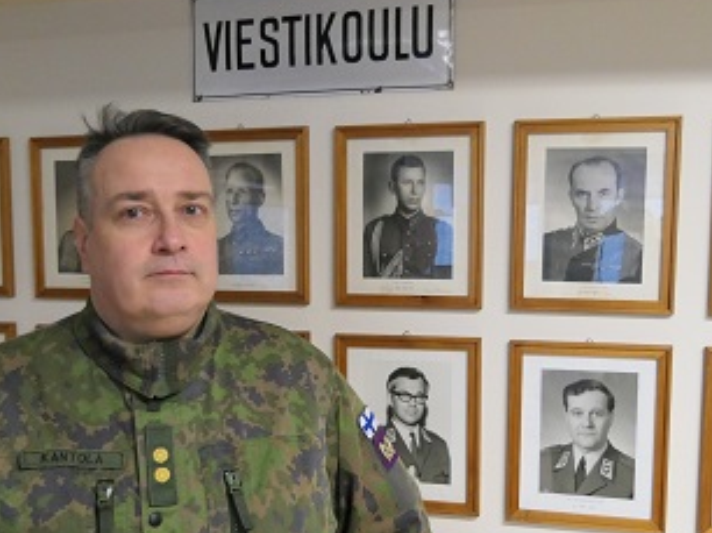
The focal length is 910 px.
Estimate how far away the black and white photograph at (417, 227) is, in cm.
168.4
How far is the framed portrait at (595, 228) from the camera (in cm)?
159.5
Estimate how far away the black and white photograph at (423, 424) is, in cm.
173.0
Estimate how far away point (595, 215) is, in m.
1.585
